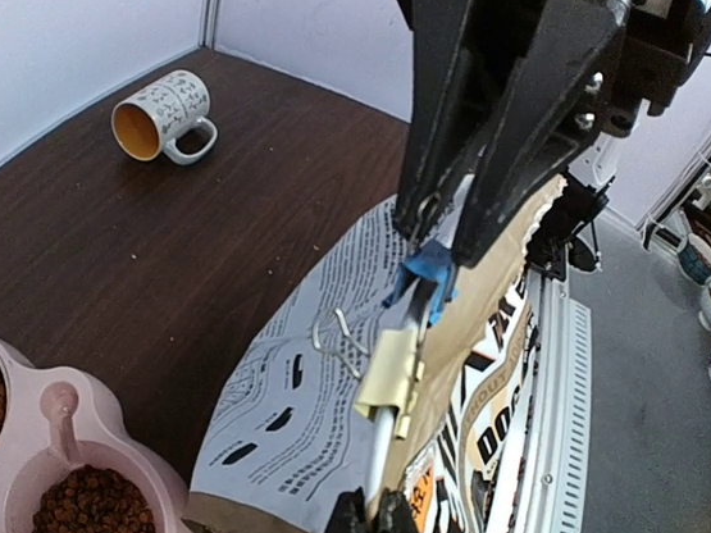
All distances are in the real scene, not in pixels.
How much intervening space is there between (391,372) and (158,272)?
38.2cm

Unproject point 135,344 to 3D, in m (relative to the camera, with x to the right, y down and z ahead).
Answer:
(-0.204, 0.069, 0.360)

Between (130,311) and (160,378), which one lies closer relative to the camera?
(160,378)

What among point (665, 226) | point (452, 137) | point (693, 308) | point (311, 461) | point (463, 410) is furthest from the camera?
point (665, 226)

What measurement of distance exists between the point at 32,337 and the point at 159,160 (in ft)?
0.953

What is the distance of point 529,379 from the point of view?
45.0 cm

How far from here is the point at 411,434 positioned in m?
0.105

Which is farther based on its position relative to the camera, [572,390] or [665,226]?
[665,226]

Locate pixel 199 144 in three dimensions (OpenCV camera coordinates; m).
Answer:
(-0.221, -0.174, 0.570)

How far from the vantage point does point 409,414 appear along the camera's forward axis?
102mm

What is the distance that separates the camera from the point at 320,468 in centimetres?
13.7

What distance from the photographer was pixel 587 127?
12.1 cm

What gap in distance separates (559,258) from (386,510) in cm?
60.4

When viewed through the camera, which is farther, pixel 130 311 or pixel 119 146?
pixel 119 146

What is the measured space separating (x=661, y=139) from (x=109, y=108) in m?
0.953

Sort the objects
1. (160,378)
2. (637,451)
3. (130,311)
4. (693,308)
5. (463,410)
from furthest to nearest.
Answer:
(693,308), (637,451), (130,311), (160,378), (463,410)

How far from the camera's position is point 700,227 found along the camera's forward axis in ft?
3.185

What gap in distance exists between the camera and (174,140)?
1.698 feet

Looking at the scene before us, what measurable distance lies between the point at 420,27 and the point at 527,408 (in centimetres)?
42.1

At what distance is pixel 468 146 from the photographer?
12.6cm

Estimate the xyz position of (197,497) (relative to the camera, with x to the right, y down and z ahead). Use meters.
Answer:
(-0.059, 0.084, 0.136)

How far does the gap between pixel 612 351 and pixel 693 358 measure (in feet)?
0.700

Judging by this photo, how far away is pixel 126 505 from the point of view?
0.821 ft
